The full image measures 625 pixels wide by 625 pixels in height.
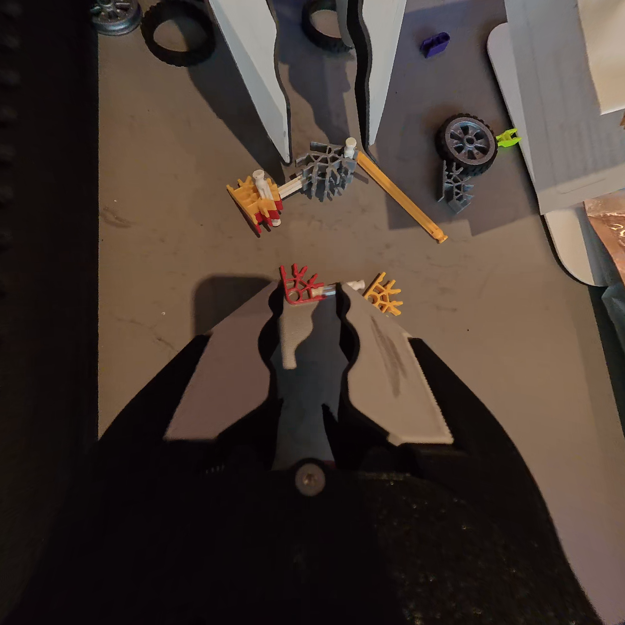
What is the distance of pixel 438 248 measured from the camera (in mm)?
176

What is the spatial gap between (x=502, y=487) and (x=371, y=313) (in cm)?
6.6

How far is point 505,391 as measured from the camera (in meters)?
0.16

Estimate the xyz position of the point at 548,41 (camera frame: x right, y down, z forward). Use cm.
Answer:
(11.9, -13.6, 13.1)

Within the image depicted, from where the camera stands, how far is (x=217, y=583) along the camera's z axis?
0.129ft

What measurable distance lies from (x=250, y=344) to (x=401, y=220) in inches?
5.46

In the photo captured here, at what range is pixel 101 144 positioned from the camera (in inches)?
6.21

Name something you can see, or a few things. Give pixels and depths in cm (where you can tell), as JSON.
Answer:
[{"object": "red corner connector", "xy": [297, 287], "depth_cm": 15.5}, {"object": "yellow connector", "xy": [383, 294], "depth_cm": 15.9}, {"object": "clear rod", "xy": [353, 284]}]

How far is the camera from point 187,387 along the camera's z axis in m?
0.07

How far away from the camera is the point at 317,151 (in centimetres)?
15.6

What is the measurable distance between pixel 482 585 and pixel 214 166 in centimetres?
20.3

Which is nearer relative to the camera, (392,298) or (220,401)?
(220,401)

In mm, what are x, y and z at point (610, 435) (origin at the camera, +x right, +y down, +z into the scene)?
(190, 78, 167)

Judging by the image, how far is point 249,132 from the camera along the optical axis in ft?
0.56

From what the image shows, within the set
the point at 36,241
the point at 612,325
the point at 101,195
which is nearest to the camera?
the point at 36,241

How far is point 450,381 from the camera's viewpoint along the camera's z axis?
78 mm

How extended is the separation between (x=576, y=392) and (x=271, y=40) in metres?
0.26

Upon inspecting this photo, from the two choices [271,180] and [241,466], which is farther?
[271,180]
